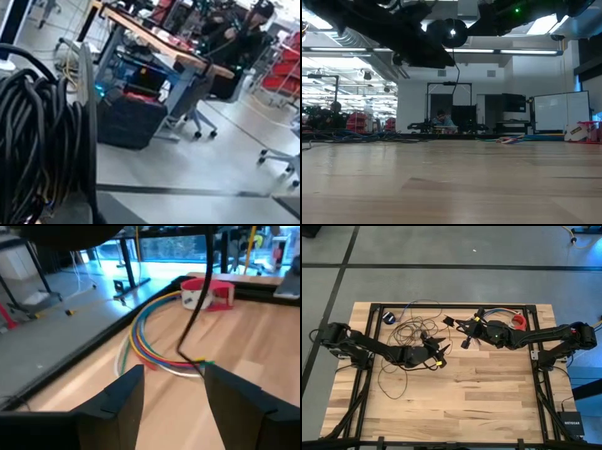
Q1. Pick the nearer of the surface at (57, 35) and the surface at (38, 175).
A1. the surface at (38, 175)

Q2. Pick the nearer of the surface at (138, 207) and the surface at (30, 144).
A2. the surface at (30, 144)

Q3. Pick the nearer of the surface at (132, 160) and the surface at (236, 12).
A3. the surface at (132, 160)

Q4. The surface at (188, 40) — depth?
A4. around 11.8 ft

Q5. How much is the distance from the surface at (236, 12) to the surface at (188, 40)?
A5. around 1.5 ft

Q6. What is the direct line distance between the surface at (38, 175) and the surface at (57, 35)?
A6. around 15.0 ft

